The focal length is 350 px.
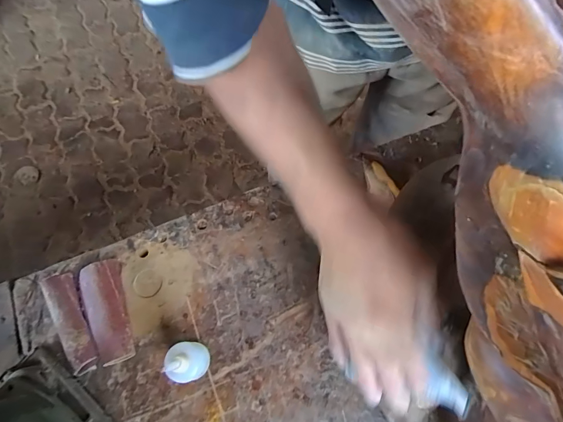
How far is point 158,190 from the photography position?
1.25m

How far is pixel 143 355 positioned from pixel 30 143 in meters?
1.31

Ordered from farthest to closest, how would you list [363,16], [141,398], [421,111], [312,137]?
[421,111], [363,16], [141,398], [312,137]

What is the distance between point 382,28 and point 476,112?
0.36m

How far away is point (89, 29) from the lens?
155.5 cm

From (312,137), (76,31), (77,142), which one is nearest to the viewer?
(312,137)

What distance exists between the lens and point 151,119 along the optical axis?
1366 mm

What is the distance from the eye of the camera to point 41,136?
4.392 feet

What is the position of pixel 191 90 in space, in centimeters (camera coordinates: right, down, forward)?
(-36.8, -49.0, 141.6)

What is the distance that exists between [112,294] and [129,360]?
0.08 meters

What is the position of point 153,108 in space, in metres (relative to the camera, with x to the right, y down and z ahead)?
(-0.510, -0.410, 1.388)

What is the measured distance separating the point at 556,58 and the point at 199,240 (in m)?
0.39

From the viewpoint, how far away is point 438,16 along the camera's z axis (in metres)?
0.11

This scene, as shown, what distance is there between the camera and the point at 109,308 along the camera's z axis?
391 mm

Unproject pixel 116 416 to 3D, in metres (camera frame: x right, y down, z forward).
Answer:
(-0.178, 0.222, 0.375)

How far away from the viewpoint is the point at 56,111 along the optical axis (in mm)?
1377

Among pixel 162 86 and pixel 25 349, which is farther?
pixel 162 86

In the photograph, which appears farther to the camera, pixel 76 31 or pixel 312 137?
pixel 76 31

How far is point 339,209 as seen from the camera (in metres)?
0.27

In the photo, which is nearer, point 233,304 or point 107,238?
point 233,304

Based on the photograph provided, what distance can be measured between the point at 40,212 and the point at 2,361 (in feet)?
3.21

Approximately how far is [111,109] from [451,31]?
1518 mm

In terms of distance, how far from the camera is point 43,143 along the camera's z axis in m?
1.33
